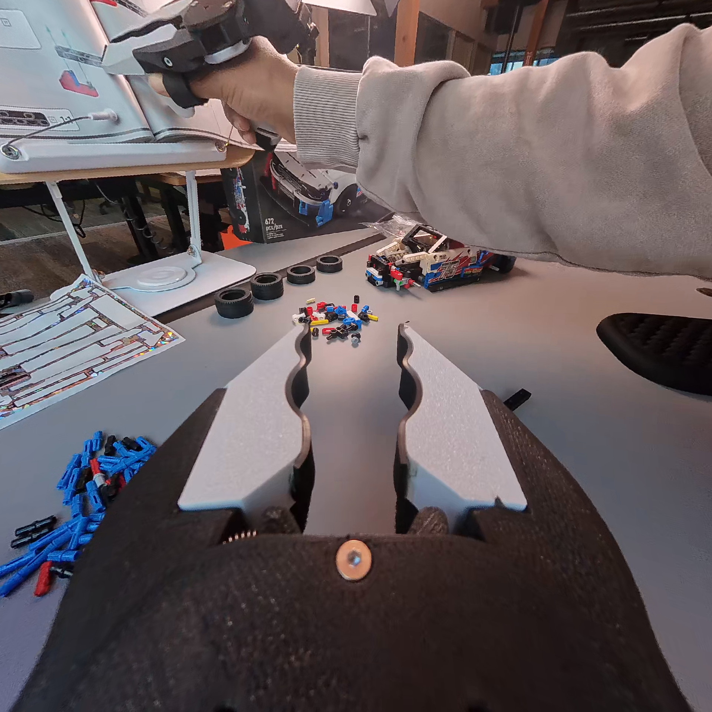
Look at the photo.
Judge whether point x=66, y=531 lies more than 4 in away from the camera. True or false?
true

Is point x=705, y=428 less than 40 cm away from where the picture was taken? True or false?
true

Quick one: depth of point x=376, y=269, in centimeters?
It's 44.5 cm away.

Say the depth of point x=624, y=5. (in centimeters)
Estimated at 454.2 cm.

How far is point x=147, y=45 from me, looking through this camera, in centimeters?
Close to 23.8 cm.

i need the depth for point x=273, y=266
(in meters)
About 0.495 m from the camera.

